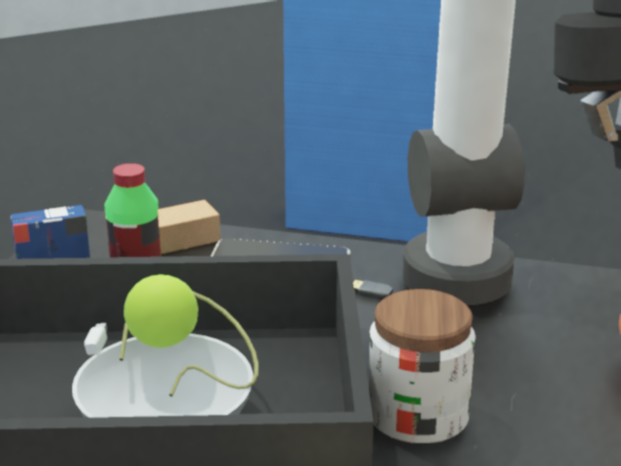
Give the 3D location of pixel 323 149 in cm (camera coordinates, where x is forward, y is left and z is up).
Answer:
(250.5, -2.9, 18.6)

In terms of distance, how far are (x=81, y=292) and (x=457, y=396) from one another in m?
0.366

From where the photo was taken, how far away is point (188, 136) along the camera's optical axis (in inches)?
123.63

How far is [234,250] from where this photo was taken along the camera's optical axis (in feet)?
3.888

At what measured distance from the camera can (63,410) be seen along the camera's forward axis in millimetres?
937

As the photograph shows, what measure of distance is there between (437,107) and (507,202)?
0.378ft

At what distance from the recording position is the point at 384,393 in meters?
0.888

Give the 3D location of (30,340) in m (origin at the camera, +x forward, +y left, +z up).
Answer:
(1.036, 0.259, -0.099)

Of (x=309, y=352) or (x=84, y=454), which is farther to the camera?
(x=309, y=352)

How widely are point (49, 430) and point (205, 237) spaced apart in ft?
1.456

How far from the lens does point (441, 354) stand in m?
0.862

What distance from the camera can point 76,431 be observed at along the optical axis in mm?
797

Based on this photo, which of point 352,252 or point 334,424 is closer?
point 334,424

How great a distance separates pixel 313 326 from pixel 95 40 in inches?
122.34

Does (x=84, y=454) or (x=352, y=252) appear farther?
(x=352, y=252)

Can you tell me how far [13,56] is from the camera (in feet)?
12.445

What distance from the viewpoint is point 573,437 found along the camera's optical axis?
0.909 m
